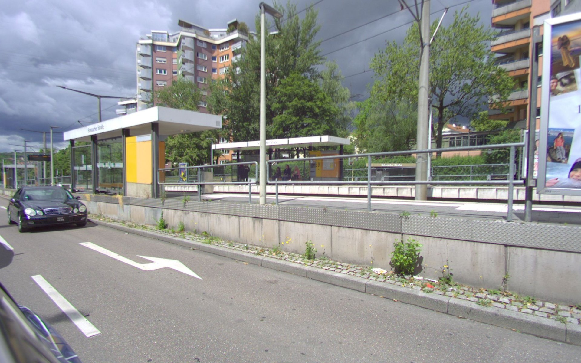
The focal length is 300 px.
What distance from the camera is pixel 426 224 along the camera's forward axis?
4020 millimetres

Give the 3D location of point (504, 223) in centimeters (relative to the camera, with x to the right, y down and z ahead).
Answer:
(252, 48, 347)

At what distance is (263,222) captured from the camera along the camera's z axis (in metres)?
6.14

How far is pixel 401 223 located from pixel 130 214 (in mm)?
9500

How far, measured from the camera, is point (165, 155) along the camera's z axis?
32.4 ft

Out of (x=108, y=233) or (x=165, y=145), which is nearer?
(x=108, y=233)

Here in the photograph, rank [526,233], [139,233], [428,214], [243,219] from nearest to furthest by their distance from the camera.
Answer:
[526,233] → [428,214] → [243,219] → [139,233]

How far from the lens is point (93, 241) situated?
796cm

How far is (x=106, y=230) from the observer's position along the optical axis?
32.2 ft

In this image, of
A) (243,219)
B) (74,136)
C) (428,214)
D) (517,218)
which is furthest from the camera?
(74,136)

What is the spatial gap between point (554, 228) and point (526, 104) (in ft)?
112

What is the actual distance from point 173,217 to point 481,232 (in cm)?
747

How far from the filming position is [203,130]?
438 inches

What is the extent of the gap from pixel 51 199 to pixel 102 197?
5.51 ft

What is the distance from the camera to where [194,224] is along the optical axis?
7758 mm

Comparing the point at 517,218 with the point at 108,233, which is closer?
the point at 517,218

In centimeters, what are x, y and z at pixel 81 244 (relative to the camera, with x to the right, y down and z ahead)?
(-509, 155, 751)

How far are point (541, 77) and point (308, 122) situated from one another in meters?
35.0

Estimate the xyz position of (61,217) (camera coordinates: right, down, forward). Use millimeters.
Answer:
(-7665, 1251, 10327)

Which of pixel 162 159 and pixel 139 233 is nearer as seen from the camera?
pixel 139 233

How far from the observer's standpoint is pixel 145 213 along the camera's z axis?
9.76 m

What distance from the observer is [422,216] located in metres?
4.06

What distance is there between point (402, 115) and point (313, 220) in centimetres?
3671
